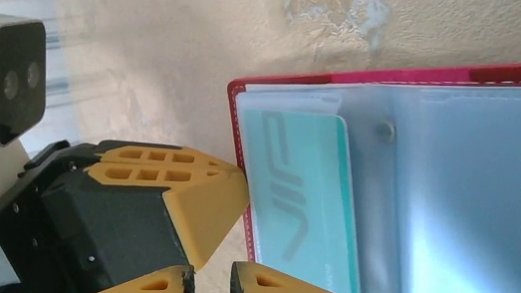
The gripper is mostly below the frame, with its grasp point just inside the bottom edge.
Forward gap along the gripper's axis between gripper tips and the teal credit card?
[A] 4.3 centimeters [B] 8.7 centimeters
[A] 4.3 centimeters
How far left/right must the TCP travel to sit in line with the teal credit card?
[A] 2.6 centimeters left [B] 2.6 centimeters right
[B] 2.6 centimeters right
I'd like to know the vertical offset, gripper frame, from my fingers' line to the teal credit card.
1.2 centimeters up
